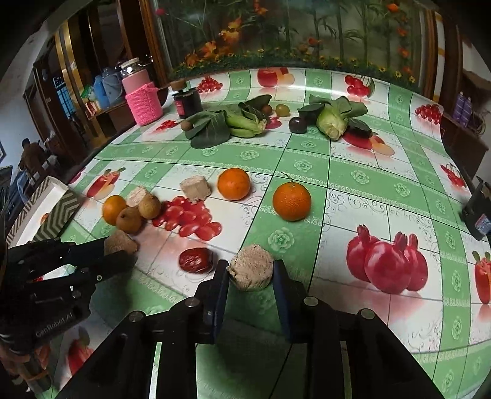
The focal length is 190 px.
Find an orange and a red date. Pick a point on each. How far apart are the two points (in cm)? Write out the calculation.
Orange: at (234, 182), depth ~ 16.4 cm
Red date: at (195, 259), depth ~ 12.9 cm
Offset across the image ~ 6.6 cm
Depth offset = 16.4 - 12.9 = 3.5 cm
Straight-line distance = sqrt(offset across the image**2 + depth offset**2) = sqrt(6.6**2 + 3.5**2) = 7.5 cm
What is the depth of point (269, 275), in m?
0.115
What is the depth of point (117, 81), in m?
0.925
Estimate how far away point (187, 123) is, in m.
0.287
